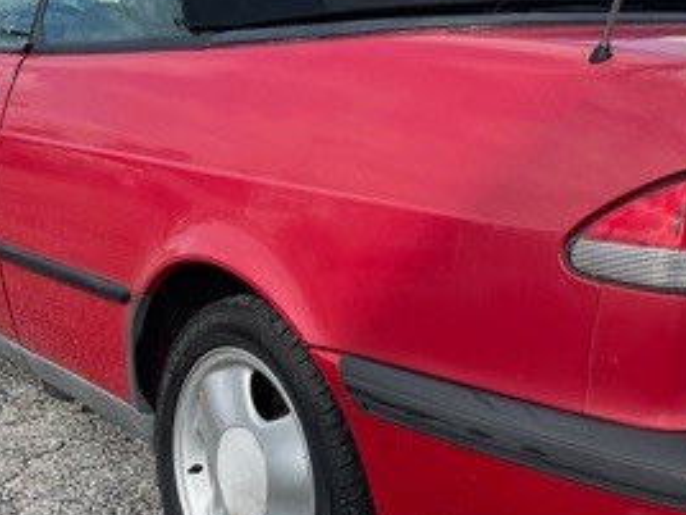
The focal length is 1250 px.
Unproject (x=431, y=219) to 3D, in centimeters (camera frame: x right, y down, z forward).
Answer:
(14, -6, 192)

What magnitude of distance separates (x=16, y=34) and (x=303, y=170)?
1296 millimetres

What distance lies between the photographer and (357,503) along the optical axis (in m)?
2.12

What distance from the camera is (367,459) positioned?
6.77 ft

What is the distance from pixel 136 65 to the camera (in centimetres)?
266

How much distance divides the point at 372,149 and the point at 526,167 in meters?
0.32

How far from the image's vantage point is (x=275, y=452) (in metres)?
2.32

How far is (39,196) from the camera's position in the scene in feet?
9.48

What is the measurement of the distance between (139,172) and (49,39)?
2.12ft

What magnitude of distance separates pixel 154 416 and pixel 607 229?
1284 millimetres

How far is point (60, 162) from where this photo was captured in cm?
279

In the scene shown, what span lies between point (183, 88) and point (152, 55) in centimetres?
20

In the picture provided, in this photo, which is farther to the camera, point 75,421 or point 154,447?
point 75,421

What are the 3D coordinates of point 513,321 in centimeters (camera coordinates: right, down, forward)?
(25, 9, 182)

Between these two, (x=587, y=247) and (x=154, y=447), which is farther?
(x=154, y=447)

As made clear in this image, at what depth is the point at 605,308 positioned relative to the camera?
173cm

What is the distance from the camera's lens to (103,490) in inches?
125

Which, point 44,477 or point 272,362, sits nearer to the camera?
point 272,362

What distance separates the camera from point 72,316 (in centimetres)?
287

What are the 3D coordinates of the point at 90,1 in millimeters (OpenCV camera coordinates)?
(-572, -585, 2963)

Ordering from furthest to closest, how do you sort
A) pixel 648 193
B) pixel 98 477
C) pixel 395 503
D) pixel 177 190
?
1. pixel 98 477
2. pixel 177 190
3. pixel 395 503
4. pixel 648 193

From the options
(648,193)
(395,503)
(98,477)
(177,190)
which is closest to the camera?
(648,193)

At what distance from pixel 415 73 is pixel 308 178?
0.26m
